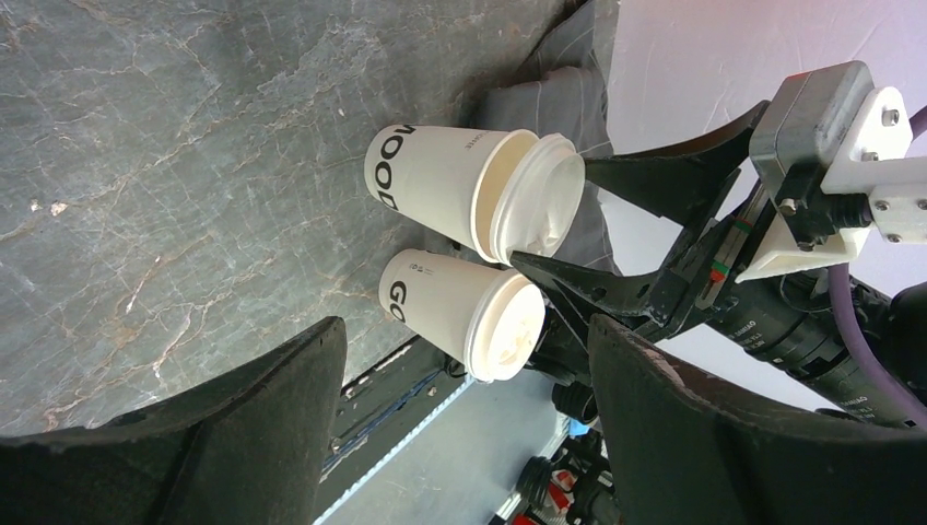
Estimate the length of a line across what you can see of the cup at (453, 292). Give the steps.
Real size ≈ 13.6 cm
Edges: (400, 253), (532, 351)
Size in the image = sqrt((532 - 400)^2 + (351 - 253)^2) = 164 px
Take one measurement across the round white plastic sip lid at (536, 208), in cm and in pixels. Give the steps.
Real size ≈ 7.3 cm
Edges: (519, 249), (567, 140)
Size in the image = sqrt((567 - 519)^2 + (249 - 140)^2) = 119 px
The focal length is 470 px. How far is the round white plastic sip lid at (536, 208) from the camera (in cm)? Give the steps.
Depth = focal length * real size / size in the image = 470 * 7.3 / 119 = 28.8 cm
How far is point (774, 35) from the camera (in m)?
0.559
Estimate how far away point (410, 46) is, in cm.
34.5
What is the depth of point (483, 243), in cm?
29.1
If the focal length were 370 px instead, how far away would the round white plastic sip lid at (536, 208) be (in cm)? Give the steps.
Depth = focal length * real size / size in the image = 370 * 7.3 / 119 = 22.7 cm
